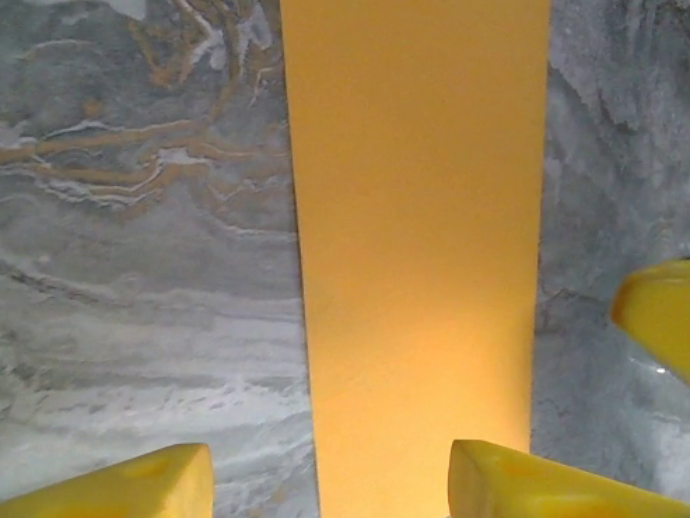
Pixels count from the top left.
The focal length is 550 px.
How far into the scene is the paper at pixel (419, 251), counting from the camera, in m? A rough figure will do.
Its depth is about 0.16 metres.
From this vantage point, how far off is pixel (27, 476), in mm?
Roughly 101 millimetres.
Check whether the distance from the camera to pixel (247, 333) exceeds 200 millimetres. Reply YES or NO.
NO.
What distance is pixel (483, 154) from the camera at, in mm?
175 millimetres from the camera.
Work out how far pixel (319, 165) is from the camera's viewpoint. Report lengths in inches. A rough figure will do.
Somewhere near 5 inches.
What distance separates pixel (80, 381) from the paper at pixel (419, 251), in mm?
Around 98 millimetres, point to point.
